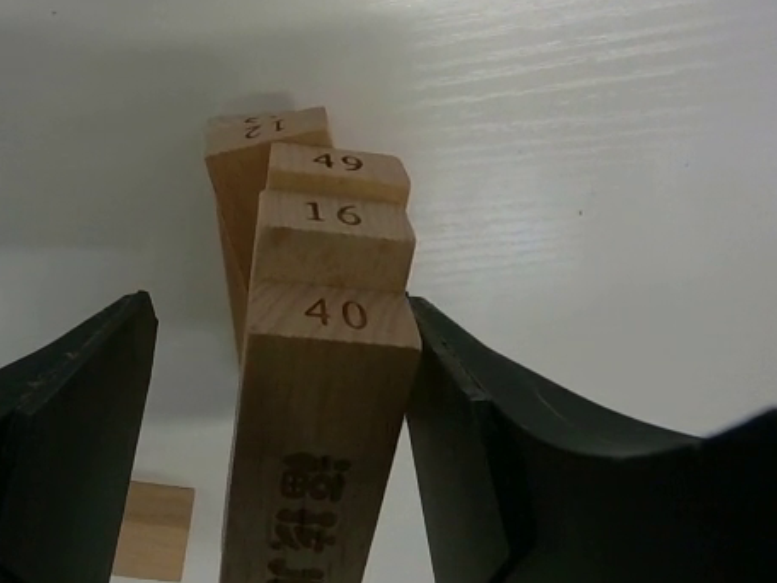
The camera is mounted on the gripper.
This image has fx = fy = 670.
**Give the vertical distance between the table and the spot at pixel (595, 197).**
It's 0.000 m up.

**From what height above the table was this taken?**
It's 0.147 m up.

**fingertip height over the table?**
The drop is 0.021 m.

